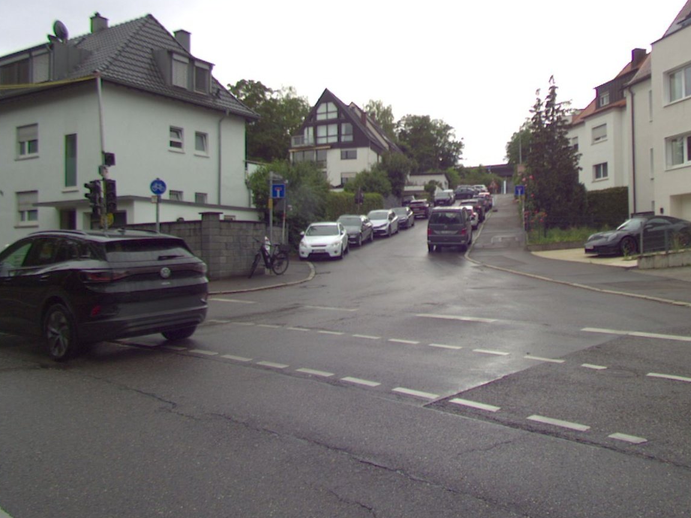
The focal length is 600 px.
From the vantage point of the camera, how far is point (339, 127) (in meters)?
68.8

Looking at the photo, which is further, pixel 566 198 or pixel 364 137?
pixel 364 137

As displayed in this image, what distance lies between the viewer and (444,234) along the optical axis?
26.9 meters

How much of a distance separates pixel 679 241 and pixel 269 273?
13539 mm

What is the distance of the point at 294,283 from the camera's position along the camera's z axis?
17.8 m

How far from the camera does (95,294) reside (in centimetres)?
716

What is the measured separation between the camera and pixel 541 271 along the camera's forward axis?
18417 mm

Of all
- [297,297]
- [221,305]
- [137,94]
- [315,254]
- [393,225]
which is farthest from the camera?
[393,225]

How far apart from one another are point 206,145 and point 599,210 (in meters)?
21.5

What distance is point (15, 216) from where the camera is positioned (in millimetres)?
29013

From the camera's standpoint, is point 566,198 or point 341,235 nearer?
point 341,235

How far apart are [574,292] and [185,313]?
885 cm

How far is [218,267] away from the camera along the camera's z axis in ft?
24.9

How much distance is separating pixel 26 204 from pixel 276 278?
1600 cm

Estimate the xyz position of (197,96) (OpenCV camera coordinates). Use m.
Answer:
(-6.97, -7.49, 29.02)

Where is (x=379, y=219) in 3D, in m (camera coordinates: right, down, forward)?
(2.22, -2.45, 38.06)

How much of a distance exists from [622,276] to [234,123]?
21.6 metres

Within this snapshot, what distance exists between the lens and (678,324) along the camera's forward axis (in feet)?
27.3

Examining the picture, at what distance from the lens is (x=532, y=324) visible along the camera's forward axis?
8.92 meters

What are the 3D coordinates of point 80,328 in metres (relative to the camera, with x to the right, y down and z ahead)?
(-3.09, 0.79, 7.55)

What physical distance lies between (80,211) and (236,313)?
19493 mm

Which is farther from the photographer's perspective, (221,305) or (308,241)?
(308,241)

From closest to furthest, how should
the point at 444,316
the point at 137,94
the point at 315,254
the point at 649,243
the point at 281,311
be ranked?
the point at 444,316, the point at 281,311, the point at 649,243, the point at 315,254, the point at 137,94
